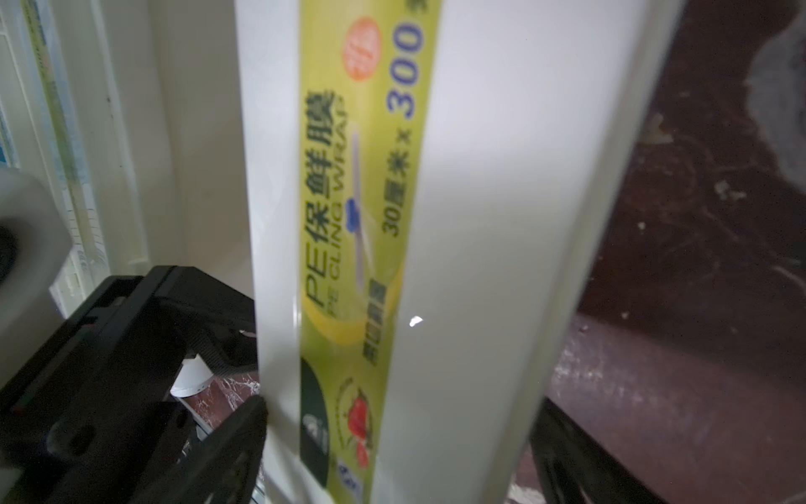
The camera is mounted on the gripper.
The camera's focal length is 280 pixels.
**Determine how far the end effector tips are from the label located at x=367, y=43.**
3.8 in.

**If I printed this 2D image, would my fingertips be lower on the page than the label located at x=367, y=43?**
Yes.

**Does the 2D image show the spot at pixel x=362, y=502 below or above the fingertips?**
Below.

